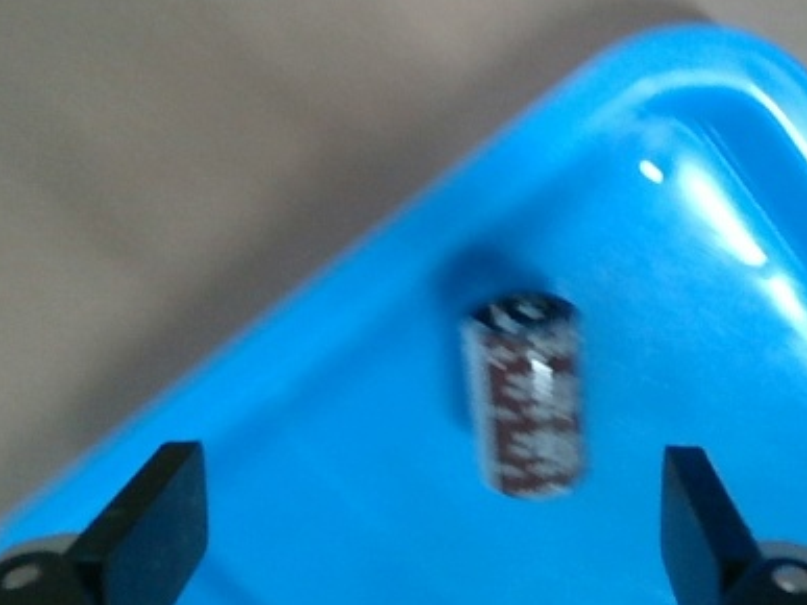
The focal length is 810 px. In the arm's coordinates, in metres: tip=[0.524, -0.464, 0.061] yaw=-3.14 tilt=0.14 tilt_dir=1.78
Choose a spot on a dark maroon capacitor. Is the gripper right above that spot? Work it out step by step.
Dark maroon capacitor: at (526, 397)
Where the gripper would land: (440, 355)
Gap right in the picture ≈ 0.022 m
Gap up in the picture ≈ 0.000 m
Picture right, in the arm's axes = (cos(yaw), sin(yaw)) = (cos(-3.14), sin(-3.14)) = (-1.000, -0.002)
Picture up, in the arm's axes = (-sin(yaw), cos(yaw)) = (0.002, -1.000)
Move = gap right × picture right + gap up × picture up = 0.022 × (-1.000, -0.002) + 0.000 × (0.002, -1.000) = (-0.022, 0.000) m
Target = tip + move = (0.524, -0.464) + (-0.022, 0.000) = (0.502, -0.464) m
Length of the move = √((-0.022)² + 0.000²) = 0.022 m
Lined up (within 0.02 m)? 0.022 ≥ 0.02, so no
